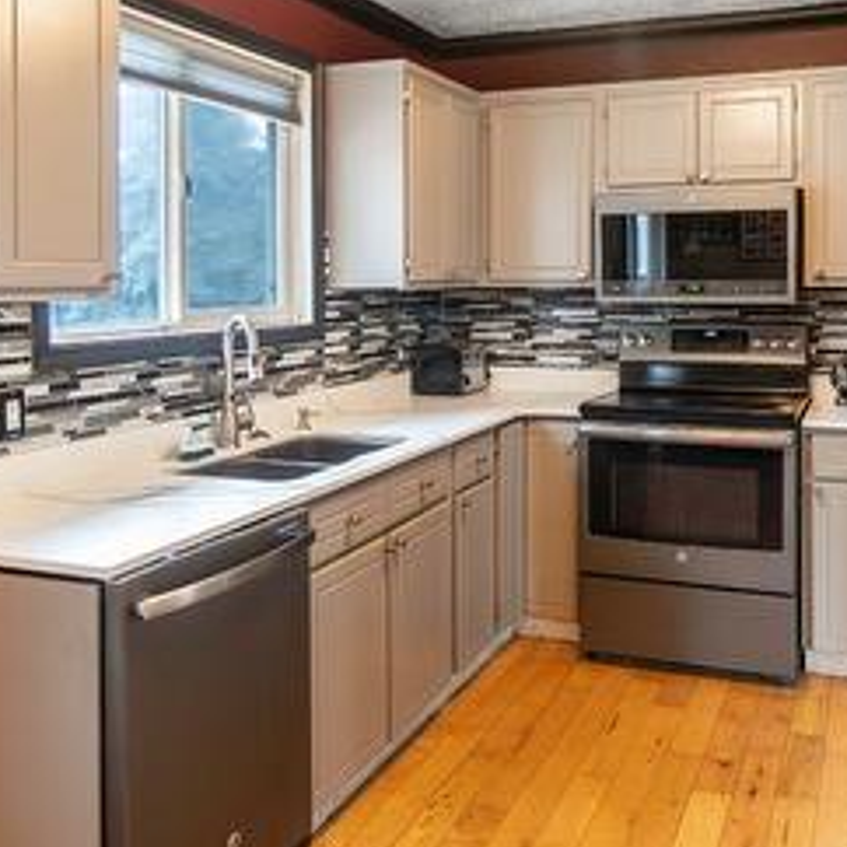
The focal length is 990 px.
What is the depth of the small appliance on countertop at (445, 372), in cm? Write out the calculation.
Endpoints: (408, 370), (491, 370)
True size ≈ 35.3 cm
Size in the image = 491 - 408 = 83 px
Depth = focal length * true size / size in the image = 990 * 35.3 / 83 = 421.0 cm
